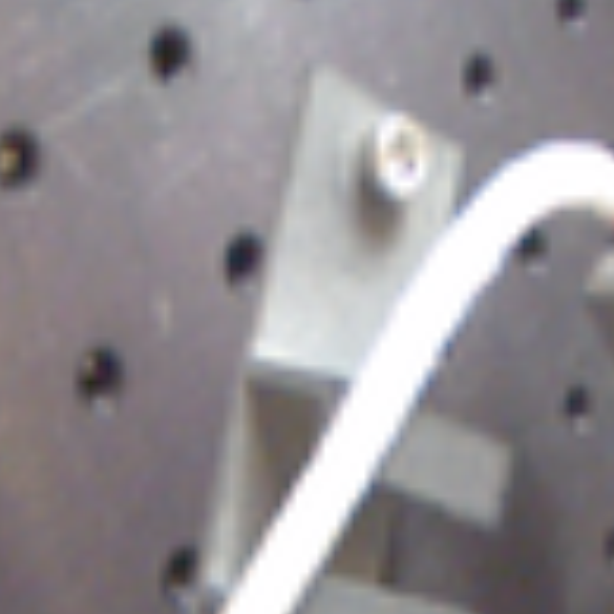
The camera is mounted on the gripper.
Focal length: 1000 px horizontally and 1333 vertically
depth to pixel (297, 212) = 13.7 cm
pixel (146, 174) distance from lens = 12.9 cm
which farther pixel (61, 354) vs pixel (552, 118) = Pixel (552, 118)
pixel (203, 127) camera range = 13.3 cm
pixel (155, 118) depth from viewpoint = 13.0 cm
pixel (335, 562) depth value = 14.2 cm
